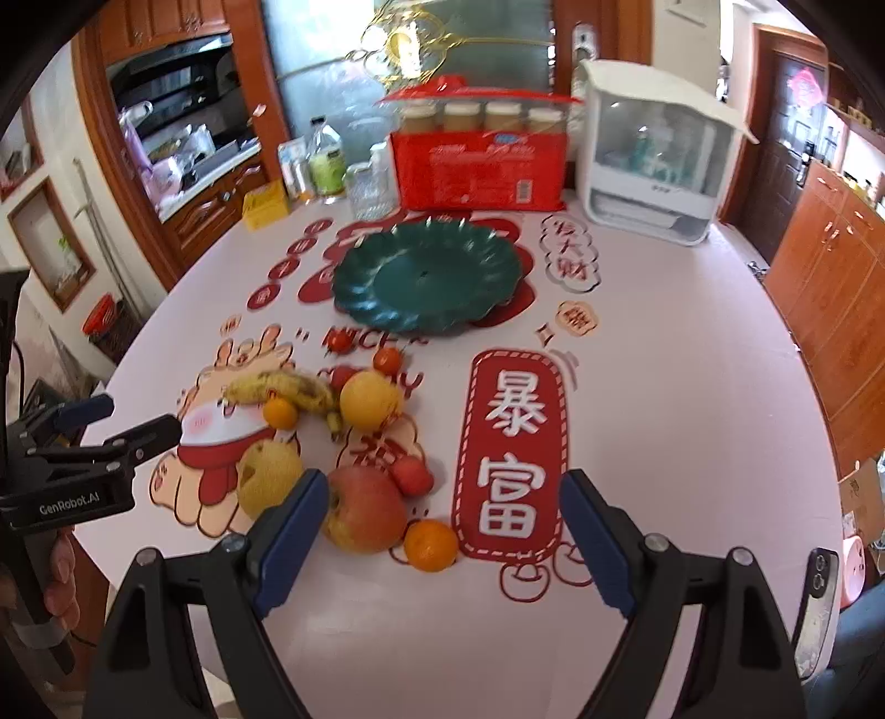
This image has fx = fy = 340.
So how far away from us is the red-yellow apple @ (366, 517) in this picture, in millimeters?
206 mm
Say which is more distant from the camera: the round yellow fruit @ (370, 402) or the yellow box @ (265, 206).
the yellow box
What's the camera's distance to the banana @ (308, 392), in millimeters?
300 mm
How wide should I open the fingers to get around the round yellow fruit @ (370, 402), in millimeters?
51 mm
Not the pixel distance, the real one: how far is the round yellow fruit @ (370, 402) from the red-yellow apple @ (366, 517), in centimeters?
9.7 cm
